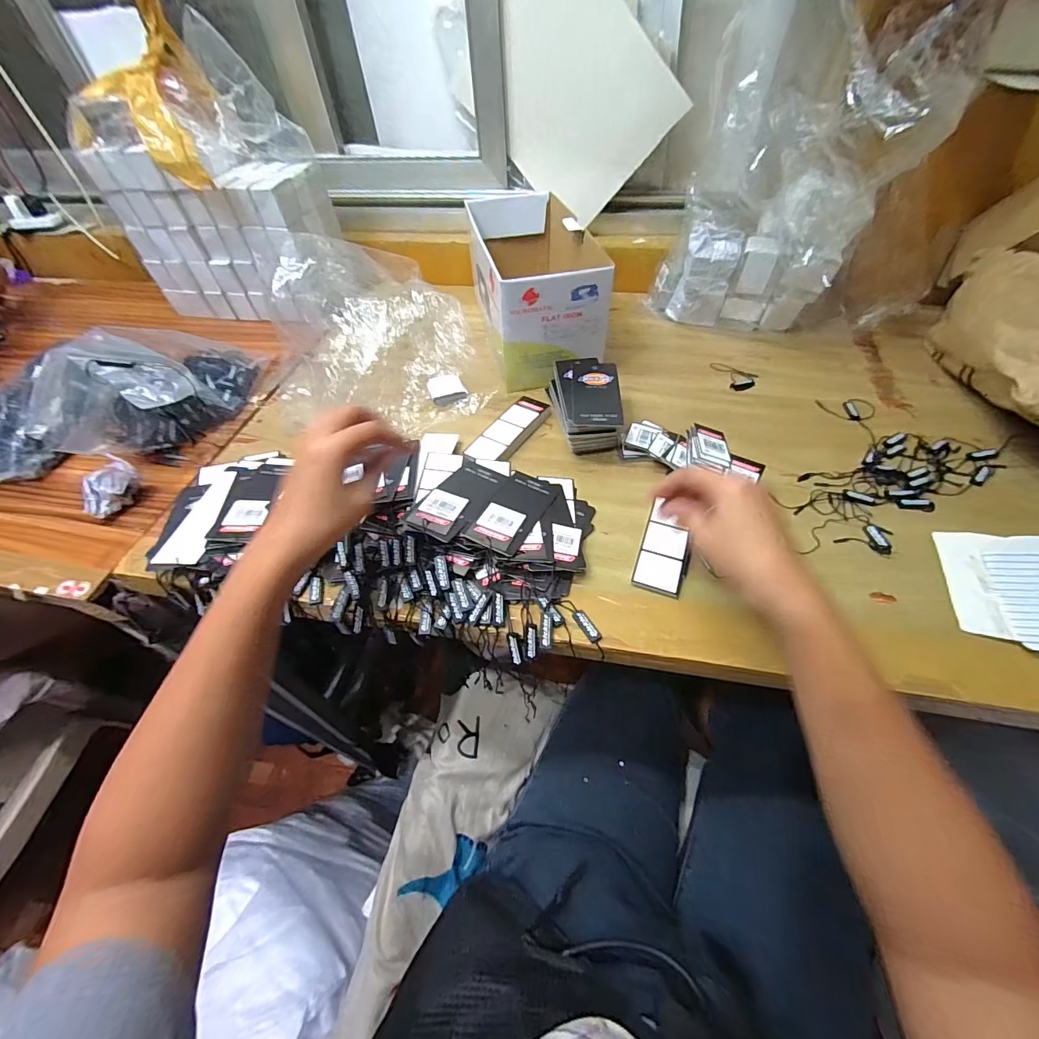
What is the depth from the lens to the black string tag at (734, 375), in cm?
55.2
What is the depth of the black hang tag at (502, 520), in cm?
40.3
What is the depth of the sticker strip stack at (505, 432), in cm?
49.2
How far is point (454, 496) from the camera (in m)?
0.40
